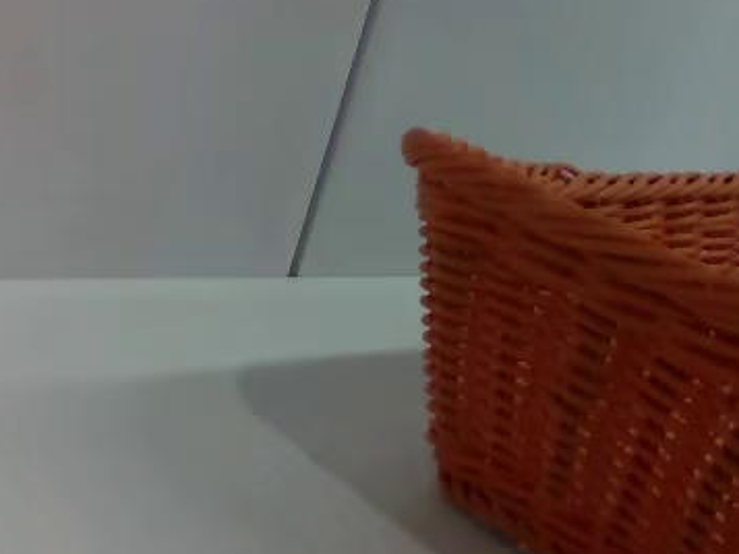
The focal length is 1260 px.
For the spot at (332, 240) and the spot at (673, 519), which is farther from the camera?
The spot at (332, 240)
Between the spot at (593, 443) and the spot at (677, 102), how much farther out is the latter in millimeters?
344 mm
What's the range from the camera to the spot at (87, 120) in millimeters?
435 mm
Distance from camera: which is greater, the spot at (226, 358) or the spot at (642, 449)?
The spot at (226, 358)
